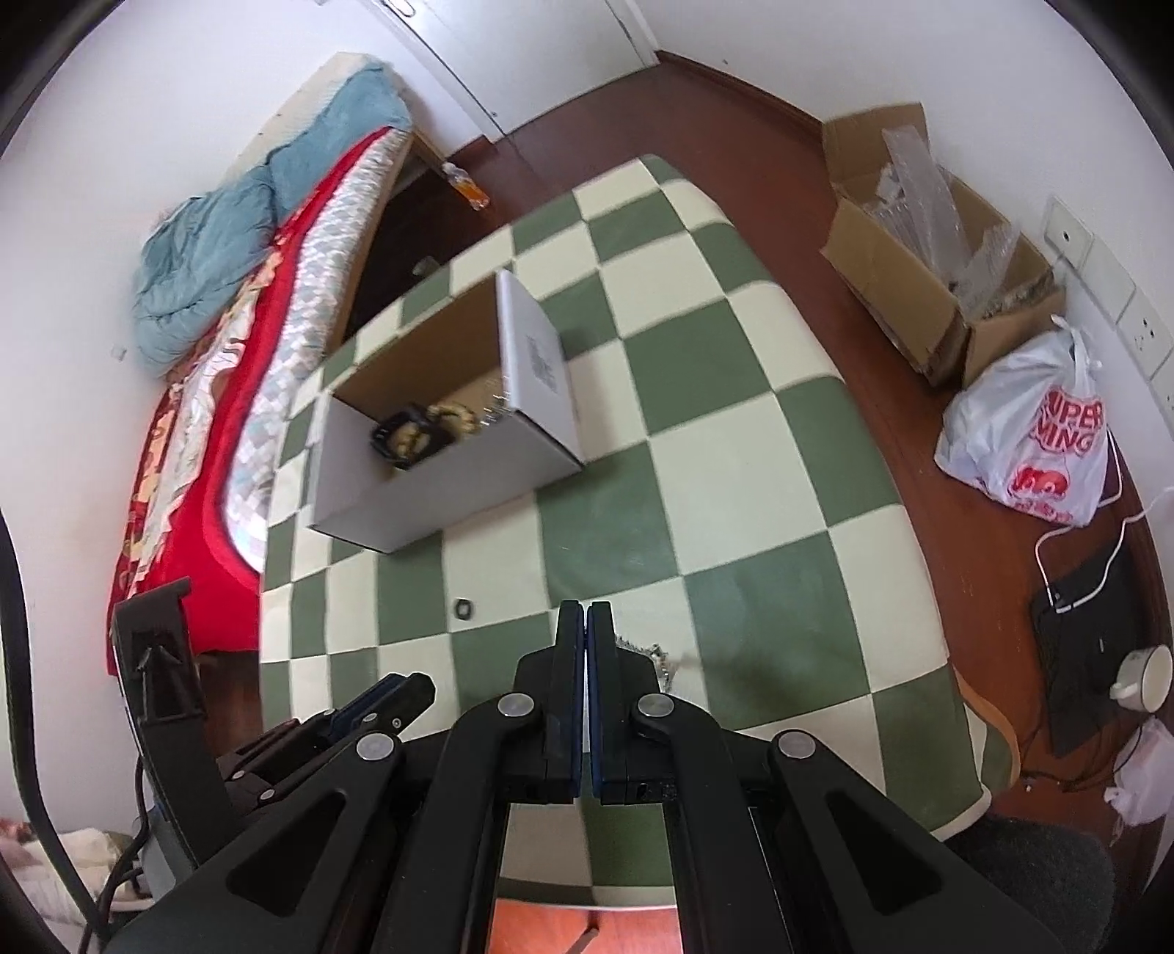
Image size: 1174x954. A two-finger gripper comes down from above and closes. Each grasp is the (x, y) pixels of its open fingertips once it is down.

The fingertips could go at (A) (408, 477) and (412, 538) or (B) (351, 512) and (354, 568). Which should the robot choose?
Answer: A

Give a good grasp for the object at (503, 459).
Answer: [[500, 365], [571, 333]]

